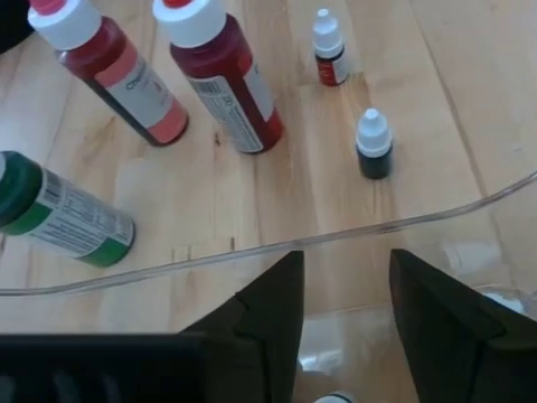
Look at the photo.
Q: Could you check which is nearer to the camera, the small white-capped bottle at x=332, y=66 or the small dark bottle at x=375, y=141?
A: Should be the small dark bottle.
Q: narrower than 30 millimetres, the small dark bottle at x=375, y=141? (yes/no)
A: Yes
